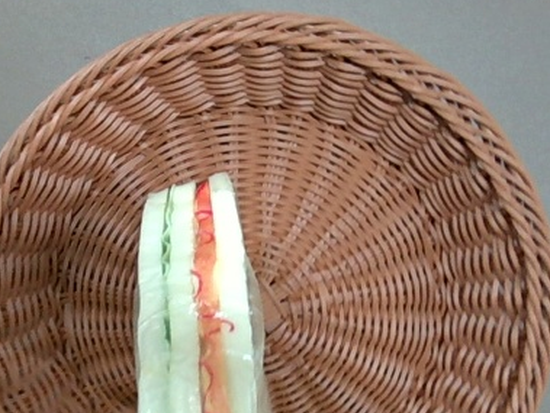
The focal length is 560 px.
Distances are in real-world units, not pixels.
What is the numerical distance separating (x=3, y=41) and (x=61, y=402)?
20.4 centimetres

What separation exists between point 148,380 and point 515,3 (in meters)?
0.277

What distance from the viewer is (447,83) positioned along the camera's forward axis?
27.2cm

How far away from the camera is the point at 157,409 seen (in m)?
0.212

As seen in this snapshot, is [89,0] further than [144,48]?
Yes

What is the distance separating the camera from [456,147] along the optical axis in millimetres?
281

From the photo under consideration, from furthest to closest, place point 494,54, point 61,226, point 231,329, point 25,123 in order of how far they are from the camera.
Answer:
point 494,54
point 61,226
point 25,123
point 231,329

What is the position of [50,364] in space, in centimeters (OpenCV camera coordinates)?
(-12.6, 8.9, 29.7)

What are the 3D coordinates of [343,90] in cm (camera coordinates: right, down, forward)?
(3.2, -5.6, 28.9)

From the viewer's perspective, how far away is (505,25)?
332 millimetres

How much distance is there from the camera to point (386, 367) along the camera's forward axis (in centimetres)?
31.8

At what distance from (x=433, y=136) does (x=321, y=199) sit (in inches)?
2.52

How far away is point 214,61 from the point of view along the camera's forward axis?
0.277 m

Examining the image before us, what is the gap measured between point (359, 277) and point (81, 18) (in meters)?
0.208

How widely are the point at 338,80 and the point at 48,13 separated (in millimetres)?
163

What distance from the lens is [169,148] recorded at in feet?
1.003

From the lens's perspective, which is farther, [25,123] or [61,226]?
[61,226]

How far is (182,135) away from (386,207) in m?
0.118

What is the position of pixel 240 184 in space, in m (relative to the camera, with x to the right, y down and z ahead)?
(-0.019, -0.011, 0.306)

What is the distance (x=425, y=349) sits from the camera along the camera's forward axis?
32.1cm

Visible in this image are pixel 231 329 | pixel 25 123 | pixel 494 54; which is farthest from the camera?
pixel 494 54

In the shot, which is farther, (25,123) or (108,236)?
(108,236)

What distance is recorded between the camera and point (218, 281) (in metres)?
0.248
